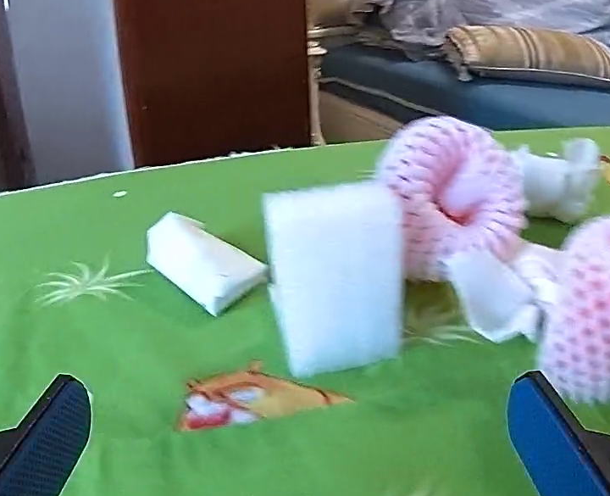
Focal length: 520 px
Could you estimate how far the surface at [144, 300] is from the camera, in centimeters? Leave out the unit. 29.4
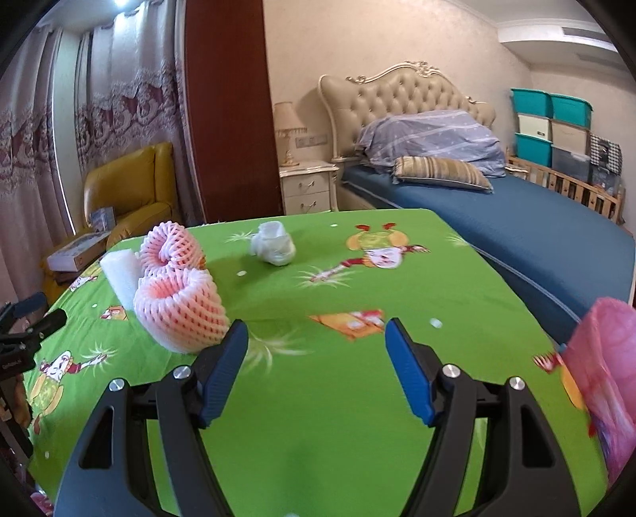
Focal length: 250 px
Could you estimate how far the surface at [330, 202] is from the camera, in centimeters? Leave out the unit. 172.5
